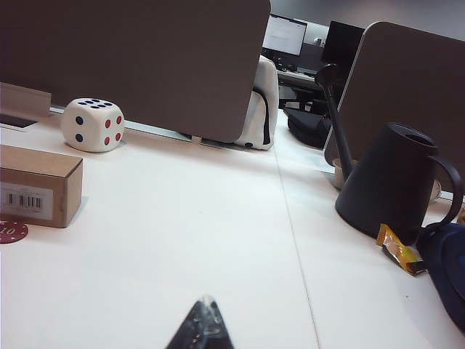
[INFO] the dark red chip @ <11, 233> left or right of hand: Left
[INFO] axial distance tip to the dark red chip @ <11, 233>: 0.21 m
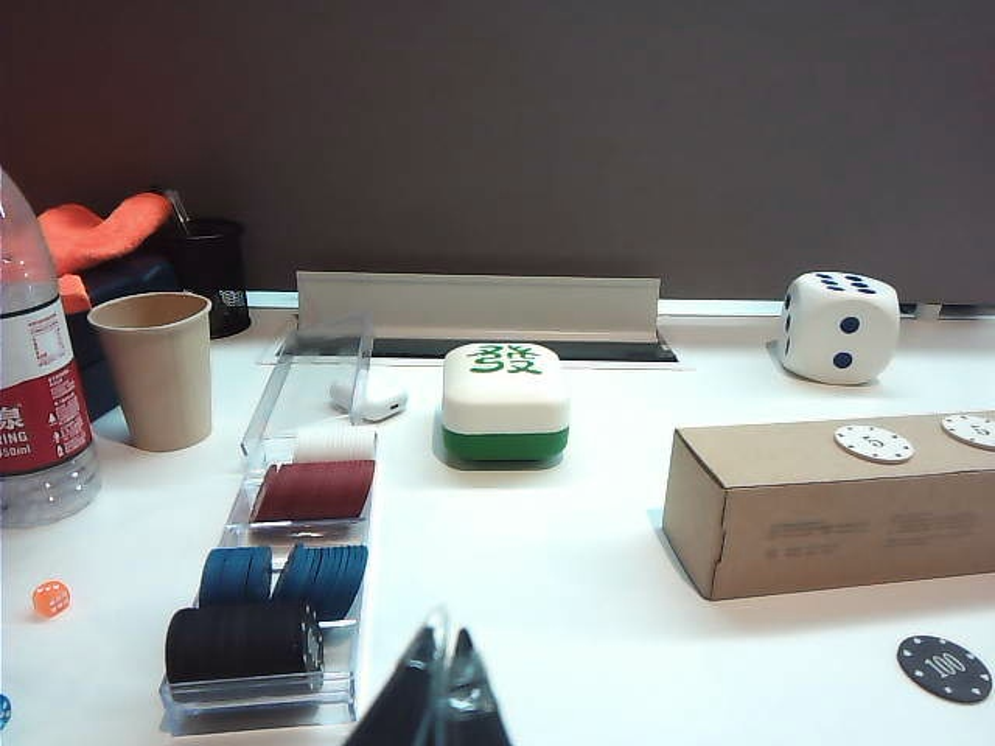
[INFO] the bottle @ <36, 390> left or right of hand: Left
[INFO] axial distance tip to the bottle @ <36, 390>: 0.26 m
